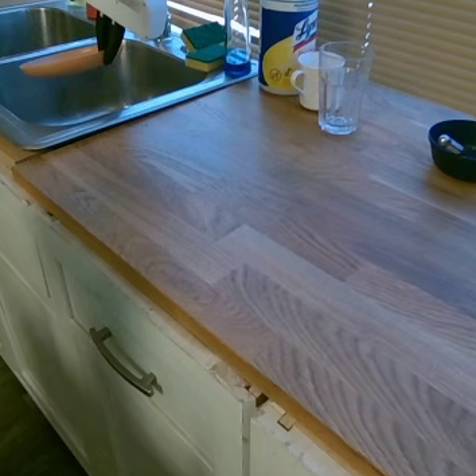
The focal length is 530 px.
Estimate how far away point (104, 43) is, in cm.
93.6
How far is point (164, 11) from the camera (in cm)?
85.5
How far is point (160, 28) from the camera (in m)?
0.868
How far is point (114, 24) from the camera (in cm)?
90.1
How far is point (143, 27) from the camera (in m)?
0.856
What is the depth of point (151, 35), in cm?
85.8
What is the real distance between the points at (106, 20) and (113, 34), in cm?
2.4
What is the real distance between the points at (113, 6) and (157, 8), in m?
0.087
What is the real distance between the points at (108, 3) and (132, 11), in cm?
5.4
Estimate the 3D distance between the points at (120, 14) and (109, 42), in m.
0.071
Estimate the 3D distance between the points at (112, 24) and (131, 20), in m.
0.056
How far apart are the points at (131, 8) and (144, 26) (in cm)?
3.6
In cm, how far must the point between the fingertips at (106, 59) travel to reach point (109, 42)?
4.8
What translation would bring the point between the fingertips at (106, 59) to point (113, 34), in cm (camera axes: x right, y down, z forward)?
2.6, -3.2, -5.5
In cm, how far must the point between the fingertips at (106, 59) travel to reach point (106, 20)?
8.2
